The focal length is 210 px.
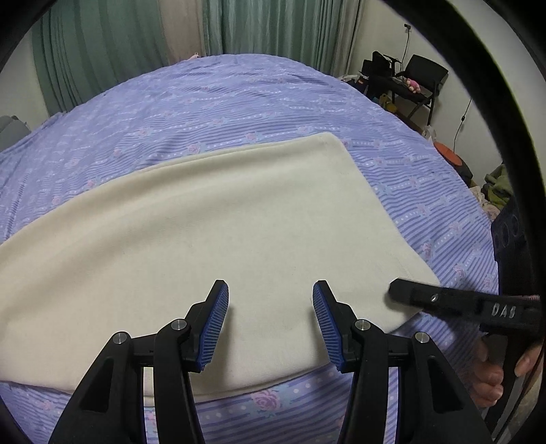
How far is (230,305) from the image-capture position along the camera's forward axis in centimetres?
14.4

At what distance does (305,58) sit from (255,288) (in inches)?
90.34

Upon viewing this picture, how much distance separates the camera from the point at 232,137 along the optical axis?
277 mm

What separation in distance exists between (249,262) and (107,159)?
301 millimetres

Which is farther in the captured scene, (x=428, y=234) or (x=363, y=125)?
(x=363, y=125)

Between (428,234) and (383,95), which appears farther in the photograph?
(383,95)

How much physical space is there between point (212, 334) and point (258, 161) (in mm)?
191

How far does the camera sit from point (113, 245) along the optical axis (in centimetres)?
16.3

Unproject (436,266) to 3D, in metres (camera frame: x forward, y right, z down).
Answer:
(0.175, 0.184, 0.037)

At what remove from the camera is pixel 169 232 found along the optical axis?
17.5cm

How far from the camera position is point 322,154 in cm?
24.7

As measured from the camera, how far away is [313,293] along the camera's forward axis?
0.12 meters

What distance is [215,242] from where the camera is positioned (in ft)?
0.57

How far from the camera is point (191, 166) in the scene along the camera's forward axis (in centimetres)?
21.3

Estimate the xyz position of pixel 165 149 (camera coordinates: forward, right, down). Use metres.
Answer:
(0.258, -0.148, -0.117)

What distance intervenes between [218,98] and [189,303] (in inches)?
16.34

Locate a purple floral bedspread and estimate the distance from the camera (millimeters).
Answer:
(239,102), 361 millimeters

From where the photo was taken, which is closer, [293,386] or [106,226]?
[293,386]
